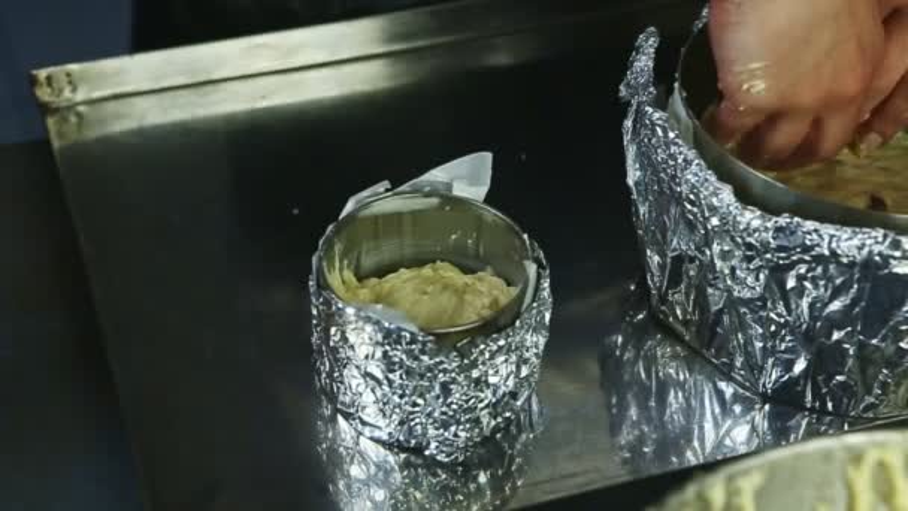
(1) what is the distance from camera to the surface at (15,333) minus the distance to the surface at (490,224)
(in inches) Roughly is fine. Just the number.
Solution: 6
(2) how far is it the dough in baking tin at (429,293) to the surface at (15,333)
(in inches) Roughly is fine. Just the number.
Solution: 13
(3) The surface at (872,408) and the surface at (39,44): which of them is farther from the lens?
Solution: surface at (39,44)
